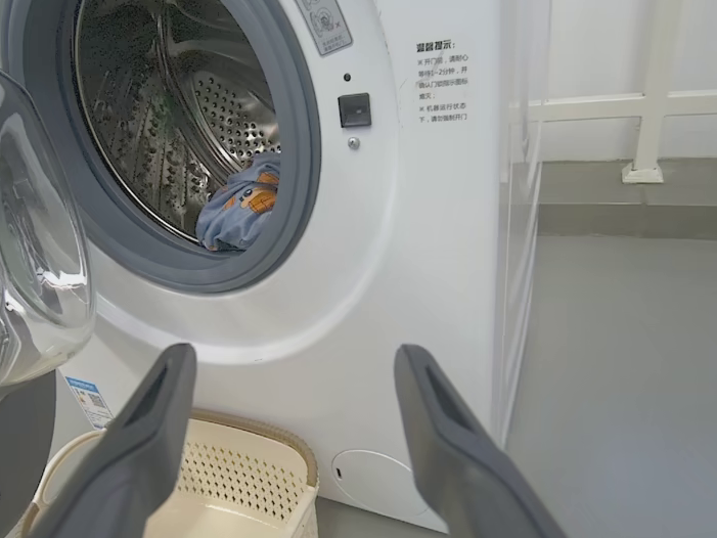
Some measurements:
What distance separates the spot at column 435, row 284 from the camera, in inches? 14.8 in
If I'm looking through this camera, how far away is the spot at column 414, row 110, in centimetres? 31.7 cm
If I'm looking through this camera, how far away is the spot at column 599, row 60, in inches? 40.3 in
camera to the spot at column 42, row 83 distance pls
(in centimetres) 43.5 cm
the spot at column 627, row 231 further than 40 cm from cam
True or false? True
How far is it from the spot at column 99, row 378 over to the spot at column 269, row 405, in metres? 0.268 m
